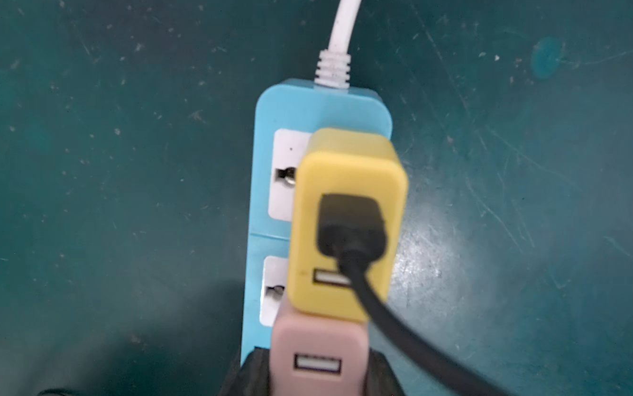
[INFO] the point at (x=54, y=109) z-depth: 155 millimeters
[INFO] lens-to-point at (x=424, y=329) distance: 184 millimeters
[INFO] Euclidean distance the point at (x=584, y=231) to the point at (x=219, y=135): 184 millimeters
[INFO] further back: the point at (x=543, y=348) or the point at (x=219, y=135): The point at (x=543, y=348)
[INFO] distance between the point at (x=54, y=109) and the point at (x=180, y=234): 85 millimeters
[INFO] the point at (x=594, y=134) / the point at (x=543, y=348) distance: 111 millimeters
